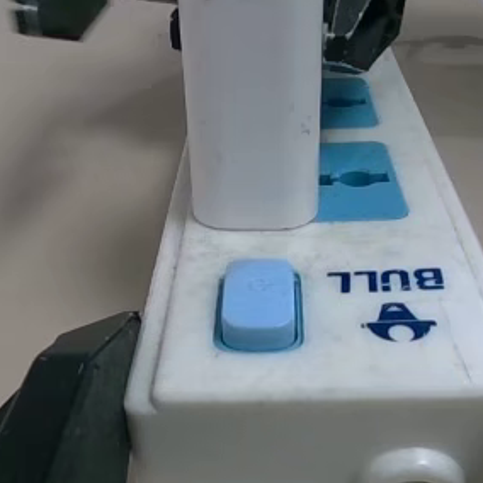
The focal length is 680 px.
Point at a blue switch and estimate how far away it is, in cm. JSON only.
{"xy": [261, 303], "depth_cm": 9.8}
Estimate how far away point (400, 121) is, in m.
0.157
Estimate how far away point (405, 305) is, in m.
0.103
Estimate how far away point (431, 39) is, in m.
0.309
